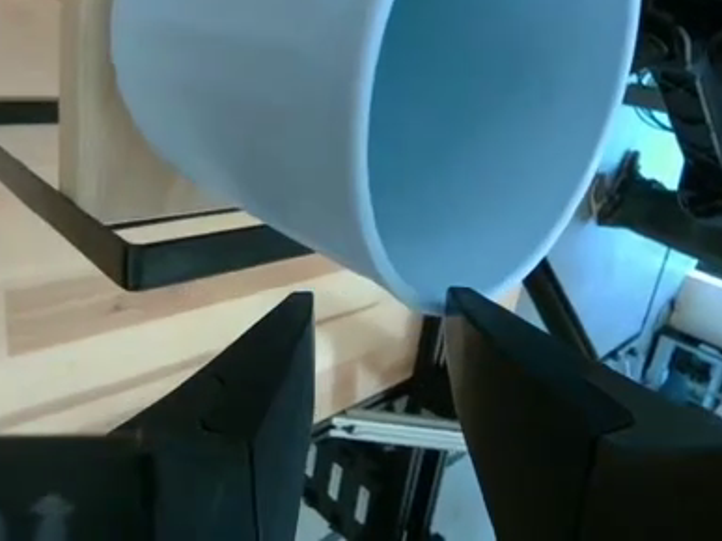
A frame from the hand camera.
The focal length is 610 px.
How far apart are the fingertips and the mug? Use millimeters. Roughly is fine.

54

